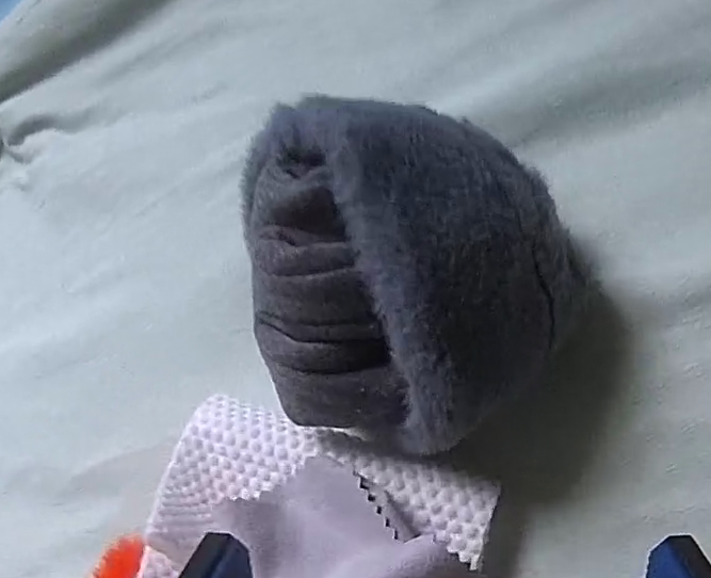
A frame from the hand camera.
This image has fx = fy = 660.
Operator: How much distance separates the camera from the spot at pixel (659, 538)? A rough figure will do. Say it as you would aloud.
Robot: Fifteen centimetres.
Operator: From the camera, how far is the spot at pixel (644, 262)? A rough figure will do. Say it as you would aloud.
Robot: Seventeen centimetres.
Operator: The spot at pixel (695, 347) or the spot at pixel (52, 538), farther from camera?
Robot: The spot at pixel (52, 538).
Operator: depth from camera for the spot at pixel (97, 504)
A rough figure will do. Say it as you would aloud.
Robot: Twenty-four centimetres.
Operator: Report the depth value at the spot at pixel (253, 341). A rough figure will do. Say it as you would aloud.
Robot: Twenty-three centimetres.
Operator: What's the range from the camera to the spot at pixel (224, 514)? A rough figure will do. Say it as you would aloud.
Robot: Sixteen centimetres.
